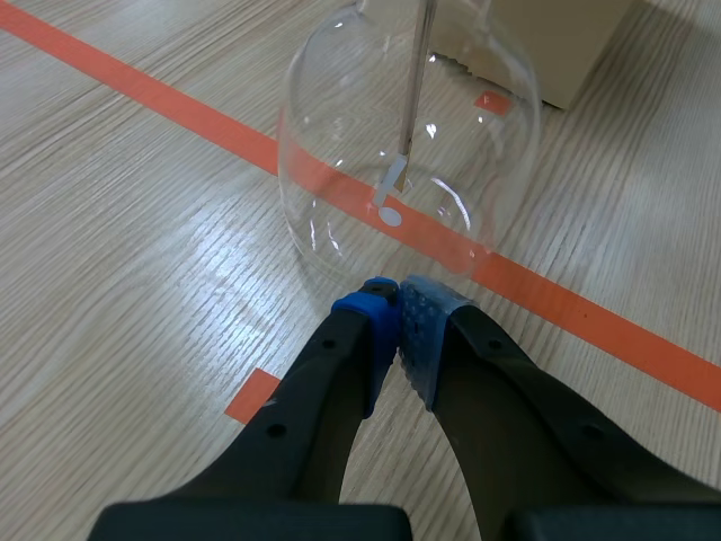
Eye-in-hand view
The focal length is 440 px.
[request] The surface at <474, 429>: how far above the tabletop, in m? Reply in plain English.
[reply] Its height is 0.069 meters.
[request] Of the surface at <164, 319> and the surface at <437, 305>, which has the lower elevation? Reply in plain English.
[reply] It's the surface at <164, 319>.
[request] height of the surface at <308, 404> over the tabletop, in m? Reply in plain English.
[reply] Its height is 0.088 meters.
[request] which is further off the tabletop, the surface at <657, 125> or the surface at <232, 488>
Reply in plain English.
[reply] It's the surface at <232, 488>.
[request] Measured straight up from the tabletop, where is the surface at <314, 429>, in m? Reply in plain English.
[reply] It's 0.092 meters up.
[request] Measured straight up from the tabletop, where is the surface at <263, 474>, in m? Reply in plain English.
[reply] It's 0.097 meters up.
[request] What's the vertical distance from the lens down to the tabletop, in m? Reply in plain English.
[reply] The camera is at 0.162 meters.
